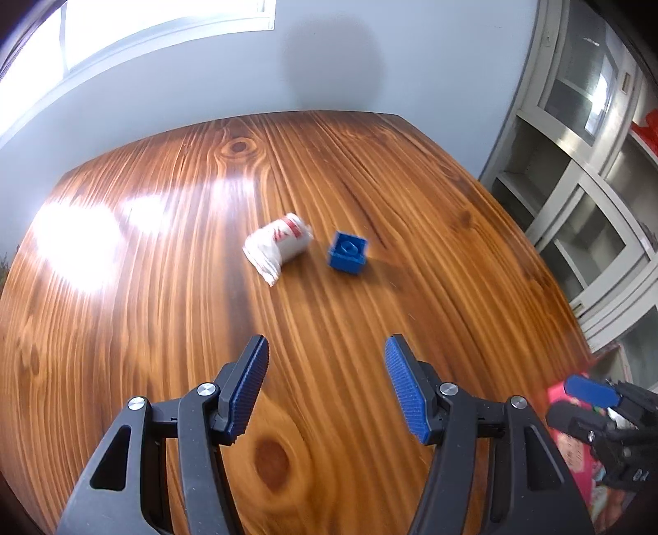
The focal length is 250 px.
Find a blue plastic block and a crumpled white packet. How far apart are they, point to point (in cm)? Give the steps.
Blue plastic block: pixel (348, 252), depth ≈ 24.1 cm
Crumpled white packet: pixel (277, 244), depth ≈ 22.2 cm
Gap in the image plane ≈ 6.4 cm
Depth gap = 24.1 - 22.2 = 1.9 cm
Distance = √(gap in the image plane² + depth gap²) = √(6.4² + 1.9²) = 6.7 cm
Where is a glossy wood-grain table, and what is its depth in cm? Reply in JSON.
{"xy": [411, 185], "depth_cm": 36.6}
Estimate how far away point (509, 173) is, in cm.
98.1
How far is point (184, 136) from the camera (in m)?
0.426
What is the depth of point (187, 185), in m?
0.319
